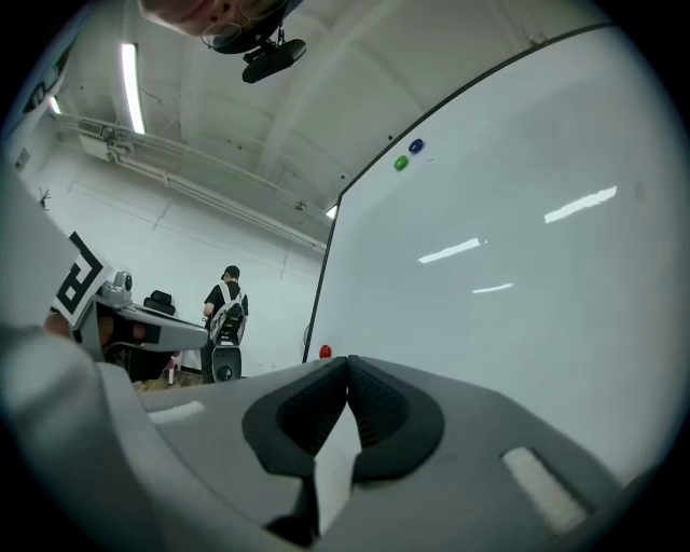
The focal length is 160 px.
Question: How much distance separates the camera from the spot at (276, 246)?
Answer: about 2.99 m

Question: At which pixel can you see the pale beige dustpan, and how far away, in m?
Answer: I don't see the pale beige dustpan anywhere in the frame.

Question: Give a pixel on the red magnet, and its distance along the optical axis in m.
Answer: (325, 353), 0.26 m

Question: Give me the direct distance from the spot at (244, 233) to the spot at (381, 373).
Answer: about 3.31 m

